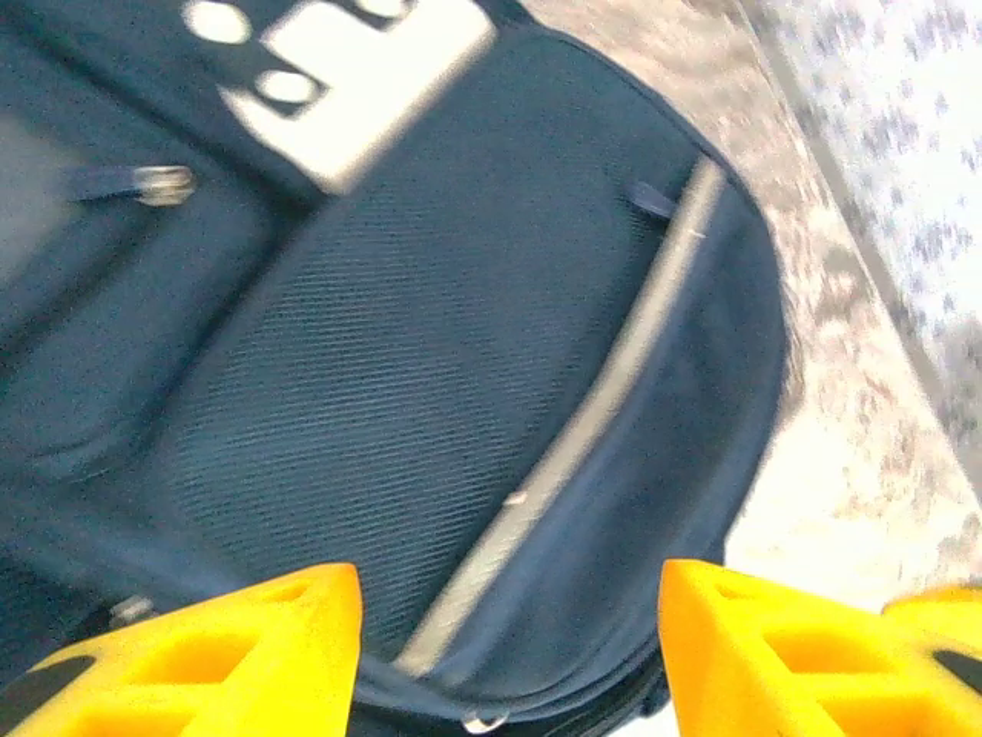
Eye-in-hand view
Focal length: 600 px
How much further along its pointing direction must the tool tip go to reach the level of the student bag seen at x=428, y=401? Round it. 4 in
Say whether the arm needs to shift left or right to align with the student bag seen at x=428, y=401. left
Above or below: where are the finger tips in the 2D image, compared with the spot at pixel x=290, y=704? above
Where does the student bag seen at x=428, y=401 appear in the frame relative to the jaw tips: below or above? above
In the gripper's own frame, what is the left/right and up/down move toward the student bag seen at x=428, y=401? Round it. 1 in to the left; 1 in down
